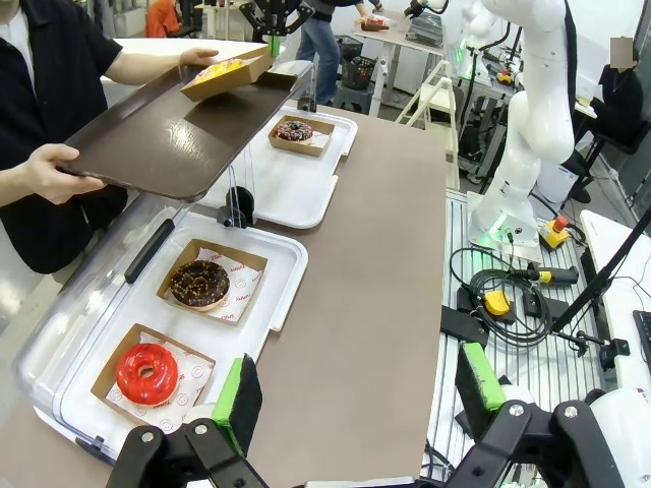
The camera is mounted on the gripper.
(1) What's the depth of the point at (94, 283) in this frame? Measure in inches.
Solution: ~13.9in.
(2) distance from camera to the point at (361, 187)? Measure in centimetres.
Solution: ~81.5cm.
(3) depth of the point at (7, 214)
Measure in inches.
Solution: ~19.1in.
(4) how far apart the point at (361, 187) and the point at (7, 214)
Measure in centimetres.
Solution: ~73.6cm.
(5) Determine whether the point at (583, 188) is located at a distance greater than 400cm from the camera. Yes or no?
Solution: No.
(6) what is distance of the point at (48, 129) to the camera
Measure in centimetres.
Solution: ~48.6cm.
